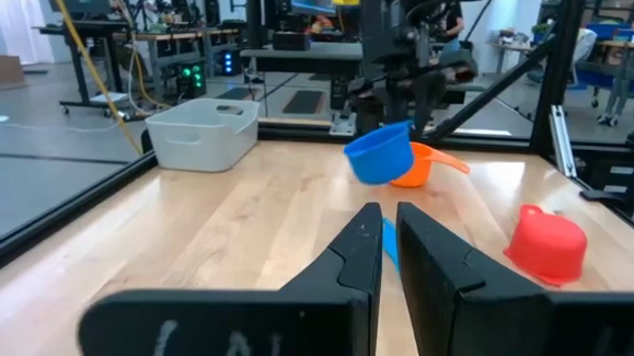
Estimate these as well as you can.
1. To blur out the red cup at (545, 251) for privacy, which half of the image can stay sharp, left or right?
left
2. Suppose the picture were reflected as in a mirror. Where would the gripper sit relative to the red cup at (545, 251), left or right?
right
